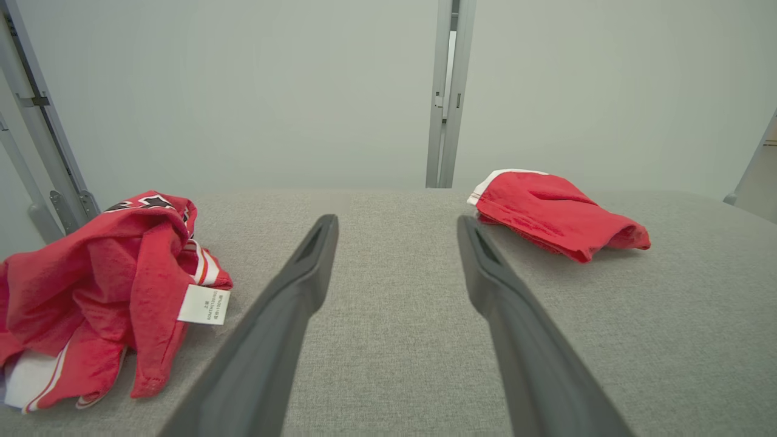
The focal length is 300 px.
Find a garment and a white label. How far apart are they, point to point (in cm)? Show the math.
Garment: pixel (93, 290), depth ≈ 20.5 cm
White label: pixel (203, 308), depth ≈ 22.1 cm
Difference across the image ≈ 7.6 cm
Depth difference = 22.1 - 20.5 = 1.6 cm
Total distance = sqrt(difference across the image^2 + depth difference^2) = sqrt(7.6^2 + 1.6^2) = 7.8 cm
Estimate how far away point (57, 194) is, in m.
0.778
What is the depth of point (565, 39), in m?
0.693
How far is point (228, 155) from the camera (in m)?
0.793
